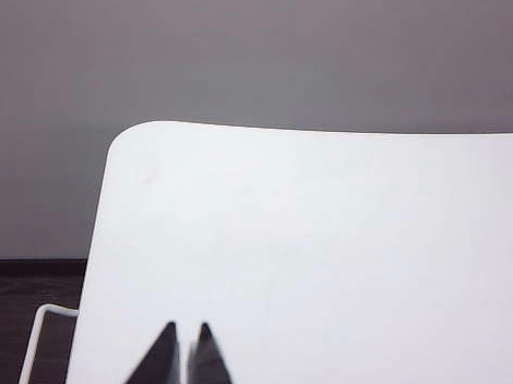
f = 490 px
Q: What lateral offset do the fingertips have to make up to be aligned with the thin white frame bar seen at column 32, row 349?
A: Roughly 12.7 cm left for the thin white frame bar seen at column 32, row 349.
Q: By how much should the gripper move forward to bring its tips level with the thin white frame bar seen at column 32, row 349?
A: 15.7 cm in the pointing direction.
